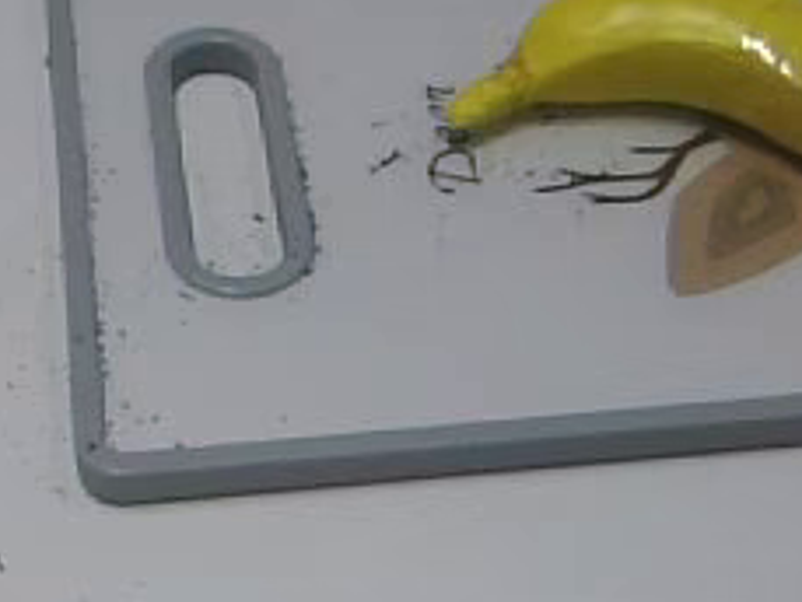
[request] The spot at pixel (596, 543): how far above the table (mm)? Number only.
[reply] 0
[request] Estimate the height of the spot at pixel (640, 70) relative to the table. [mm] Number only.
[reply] 20
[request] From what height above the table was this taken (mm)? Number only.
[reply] 329
